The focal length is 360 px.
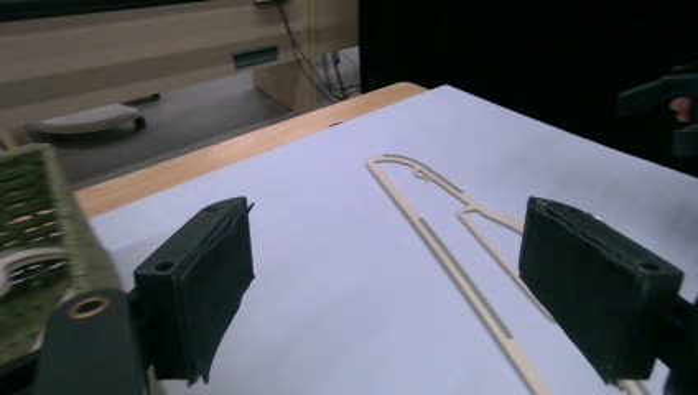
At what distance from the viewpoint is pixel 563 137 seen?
54.7cm

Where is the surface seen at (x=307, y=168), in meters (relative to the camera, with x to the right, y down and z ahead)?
(-0.052, -0.036, 0.460)

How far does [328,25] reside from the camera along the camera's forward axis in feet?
5.301

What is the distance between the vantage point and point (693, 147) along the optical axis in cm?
27.9

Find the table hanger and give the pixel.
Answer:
(433, 239)

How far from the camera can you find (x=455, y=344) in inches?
10.87

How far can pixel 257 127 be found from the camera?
1740 mm

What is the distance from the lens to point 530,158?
0.495 meters

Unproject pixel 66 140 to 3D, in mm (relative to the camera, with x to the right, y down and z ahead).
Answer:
(-1265, -252, 1591)

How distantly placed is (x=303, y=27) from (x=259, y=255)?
146.3 centimetres

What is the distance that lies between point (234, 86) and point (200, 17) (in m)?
0.851

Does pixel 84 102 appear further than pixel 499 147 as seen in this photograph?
Yes

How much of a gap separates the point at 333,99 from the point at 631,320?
1.949m

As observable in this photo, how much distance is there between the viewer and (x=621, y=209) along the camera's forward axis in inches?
16.23

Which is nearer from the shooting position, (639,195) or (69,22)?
(639,195)

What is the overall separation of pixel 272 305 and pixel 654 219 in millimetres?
427

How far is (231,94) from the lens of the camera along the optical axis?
2042 millimetres

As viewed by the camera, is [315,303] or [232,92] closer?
[315,303]
